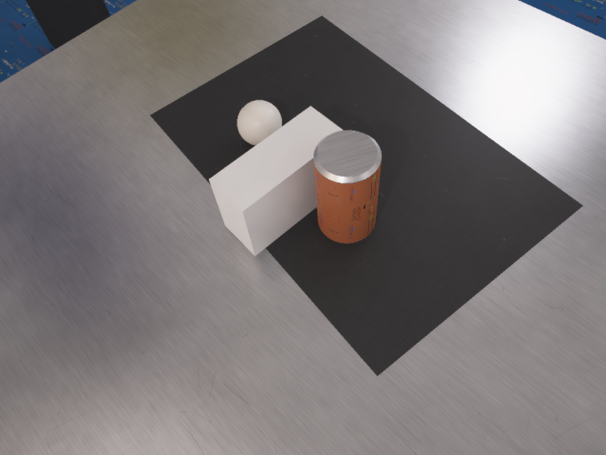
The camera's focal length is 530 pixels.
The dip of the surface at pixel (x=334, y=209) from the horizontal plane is 90 degrees.
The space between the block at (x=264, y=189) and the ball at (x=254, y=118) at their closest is 44 mm.
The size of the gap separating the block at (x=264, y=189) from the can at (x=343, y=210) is 5 mm.
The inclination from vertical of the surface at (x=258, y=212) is 0 degrees.
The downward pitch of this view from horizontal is 58 degrees.
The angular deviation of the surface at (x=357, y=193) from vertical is 0 degrees.
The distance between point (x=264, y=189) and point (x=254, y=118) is 142 mm.
